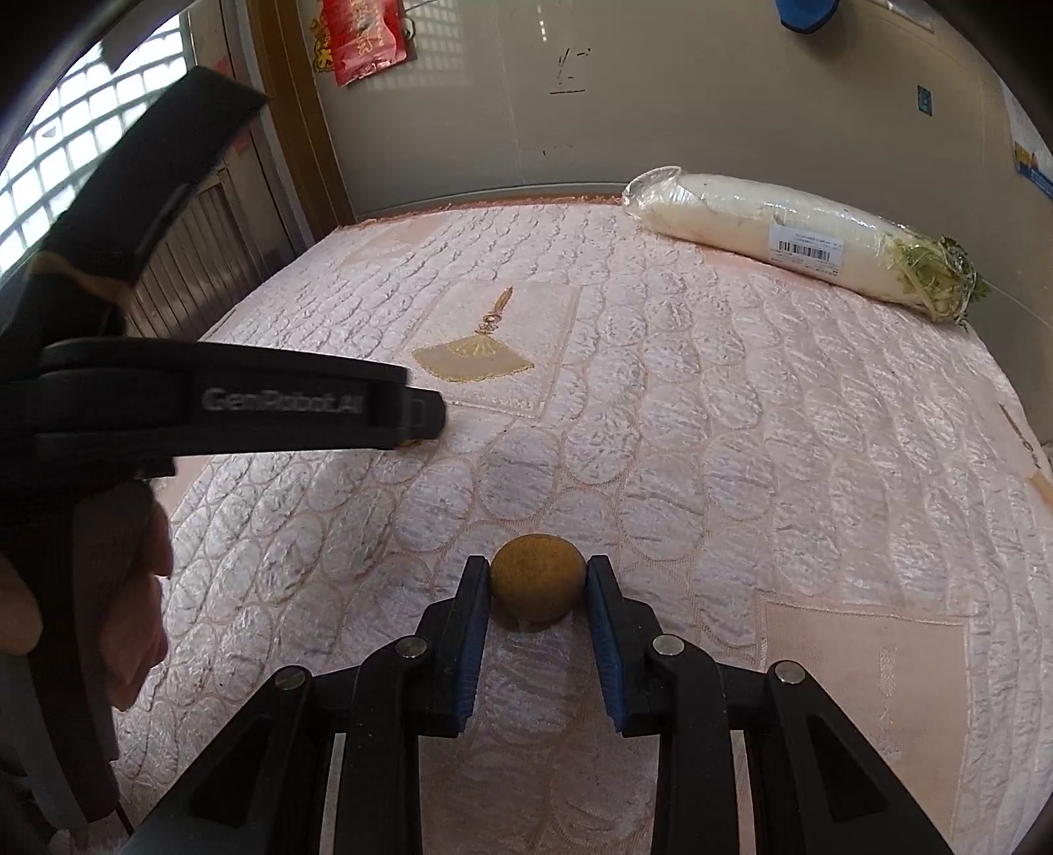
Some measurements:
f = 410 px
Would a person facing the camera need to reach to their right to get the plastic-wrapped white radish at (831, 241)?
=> No.
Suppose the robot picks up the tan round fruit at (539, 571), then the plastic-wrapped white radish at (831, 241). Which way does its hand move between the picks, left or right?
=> Right.
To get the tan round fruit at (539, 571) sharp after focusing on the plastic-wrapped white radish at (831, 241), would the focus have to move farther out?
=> No.
